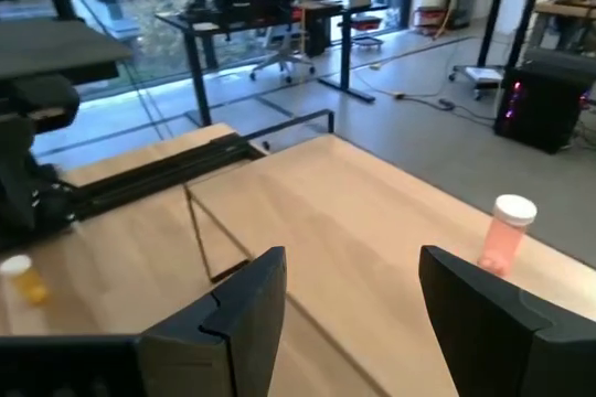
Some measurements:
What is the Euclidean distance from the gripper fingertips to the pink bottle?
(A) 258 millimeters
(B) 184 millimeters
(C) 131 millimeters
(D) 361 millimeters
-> (B) 184 millimeters
